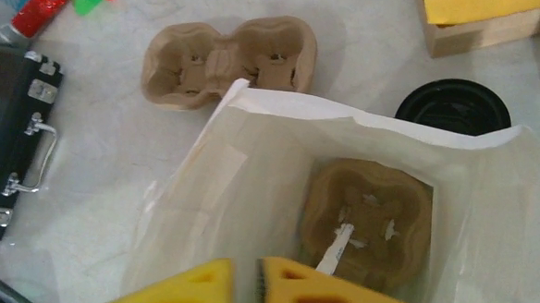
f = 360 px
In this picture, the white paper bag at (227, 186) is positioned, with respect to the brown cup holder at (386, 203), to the left.
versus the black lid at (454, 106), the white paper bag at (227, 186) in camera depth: closer
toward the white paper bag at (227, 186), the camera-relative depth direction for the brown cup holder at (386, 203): closer
